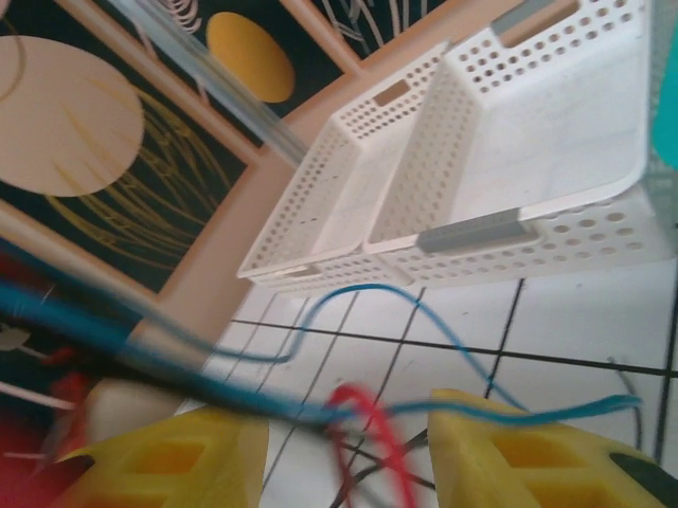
> Is the tool tip left of the white basket located at 521,174? True or false?
true
> Guess how far the white basket located at 521,174 is from the lens. Roughly is fine.
0.39 m
